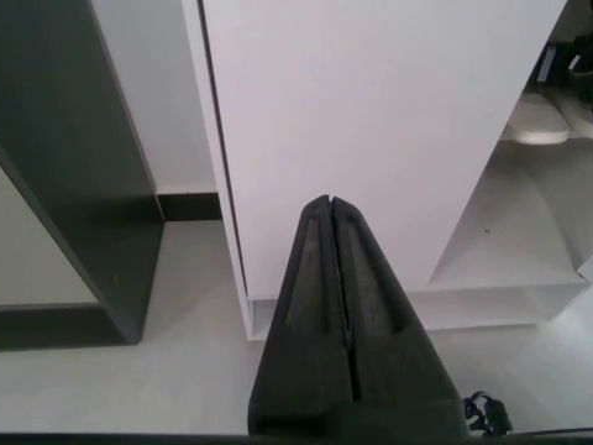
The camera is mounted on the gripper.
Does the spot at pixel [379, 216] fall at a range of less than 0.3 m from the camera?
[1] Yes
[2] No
2
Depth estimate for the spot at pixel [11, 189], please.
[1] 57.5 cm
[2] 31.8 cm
2
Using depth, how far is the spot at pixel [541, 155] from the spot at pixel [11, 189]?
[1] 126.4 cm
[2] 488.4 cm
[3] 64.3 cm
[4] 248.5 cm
3
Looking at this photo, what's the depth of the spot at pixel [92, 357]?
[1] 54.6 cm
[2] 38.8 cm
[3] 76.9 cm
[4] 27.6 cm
1
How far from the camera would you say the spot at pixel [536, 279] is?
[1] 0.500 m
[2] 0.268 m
1
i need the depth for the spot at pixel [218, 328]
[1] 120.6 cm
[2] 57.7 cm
2
